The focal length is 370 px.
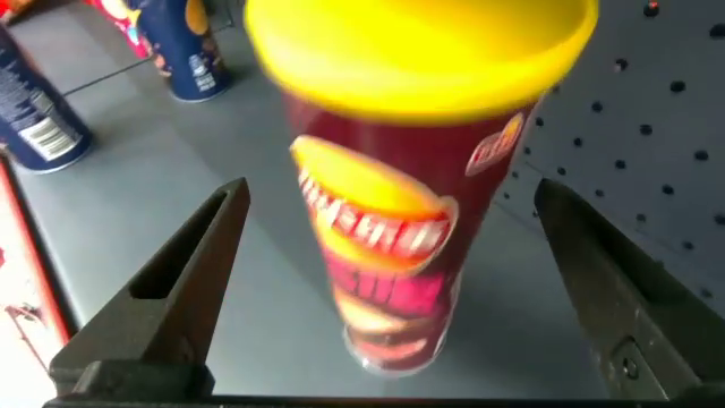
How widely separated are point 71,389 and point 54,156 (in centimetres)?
35.7

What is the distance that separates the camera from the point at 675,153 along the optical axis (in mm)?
185

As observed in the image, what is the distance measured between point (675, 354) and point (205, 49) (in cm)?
40.7

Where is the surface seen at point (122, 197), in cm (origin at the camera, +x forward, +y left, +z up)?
(31.6, 20.5, 0.7)

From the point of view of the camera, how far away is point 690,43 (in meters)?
0.16

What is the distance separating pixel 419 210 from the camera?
0.09 m

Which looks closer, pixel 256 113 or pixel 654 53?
pixel 654 53

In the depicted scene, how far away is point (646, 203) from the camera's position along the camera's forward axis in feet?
0.68

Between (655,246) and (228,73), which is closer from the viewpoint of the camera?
(655,246)

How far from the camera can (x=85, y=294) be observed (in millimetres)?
260

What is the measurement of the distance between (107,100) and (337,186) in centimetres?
43.6

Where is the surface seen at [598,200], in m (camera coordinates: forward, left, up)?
(0.228, -0.143, 0.004)

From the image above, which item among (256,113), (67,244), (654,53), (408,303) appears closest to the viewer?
(408,303)

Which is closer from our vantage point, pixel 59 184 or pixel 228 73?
pixel 59 184

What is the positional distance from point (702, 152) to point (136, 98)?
0.48 m

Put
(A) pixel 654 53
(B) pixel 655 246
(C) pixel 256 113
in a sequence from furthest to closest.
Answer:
(C) pixel 256 113
(B) pixel 655 246
(A) pixel 654 53

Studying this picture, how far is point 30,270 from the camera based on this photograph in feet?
0.91

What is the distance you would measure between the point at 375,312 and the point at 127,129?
1.159ft

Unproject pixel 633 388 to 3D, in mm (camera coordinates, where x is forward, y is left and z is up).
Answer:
(79, -57, -38)

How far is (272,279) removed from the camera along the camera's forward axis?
265 mm

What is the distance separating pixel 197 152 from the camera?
1.140ft

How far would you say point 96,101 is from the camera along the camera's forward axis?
40.8 cm

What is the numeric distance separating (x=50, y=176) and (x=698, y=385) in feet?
1.43
